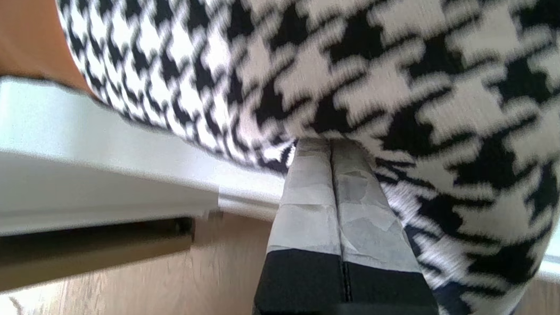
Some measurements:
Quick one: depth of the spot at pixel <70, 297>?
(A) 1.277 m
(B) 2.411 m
A
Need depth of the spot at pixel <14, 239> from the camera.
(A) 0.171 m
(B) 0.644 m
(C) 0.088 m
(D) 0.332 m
B
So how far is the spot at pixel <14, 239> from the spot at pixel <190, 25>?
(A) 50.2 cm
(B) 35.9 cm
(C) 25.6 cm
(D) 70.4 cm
D
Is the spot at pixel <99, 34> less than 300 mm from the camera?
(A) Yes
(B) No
A
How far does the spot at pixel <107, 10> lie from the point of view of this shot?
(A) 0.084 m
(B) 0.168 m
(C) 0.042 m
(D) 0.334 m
B
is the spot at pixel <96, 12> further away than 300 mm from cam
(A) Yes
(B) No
B
